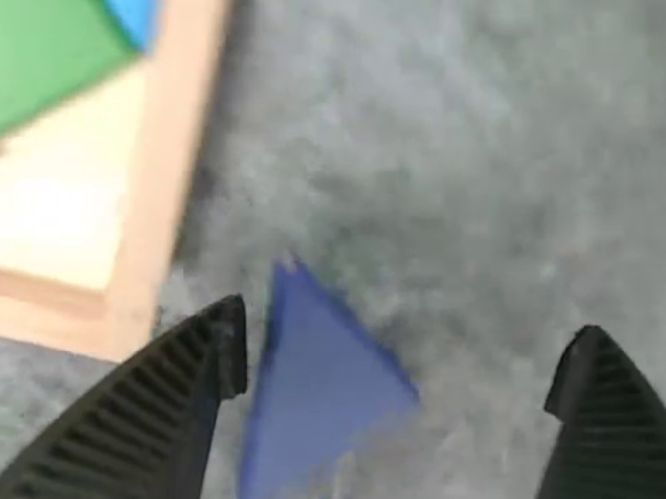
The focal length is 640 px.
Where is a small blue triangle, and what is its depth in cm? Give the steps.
Position in the image: (333, 388)
Opposite edges: (257, 386), (411, 413)
Size in the image = sqrt((411 - 257)**2 + (413 - 386)**2) = 156 px
Real size ~ 3.7 cm
Depth = focal length * real size / size in the image = 640 * 3.7 / 156 = 15.2 cm
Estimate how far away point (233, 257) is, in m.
0.133
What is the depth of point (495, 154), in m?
0.127
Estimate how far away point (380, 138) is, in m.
0.125
